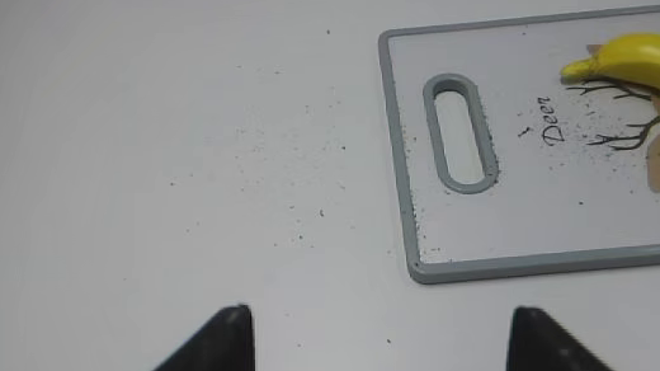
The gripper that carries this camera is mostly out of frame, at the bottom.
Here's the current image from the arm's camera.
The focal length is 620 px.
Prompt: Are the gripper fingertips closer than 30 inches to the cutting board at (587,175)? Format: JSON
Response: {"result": true}

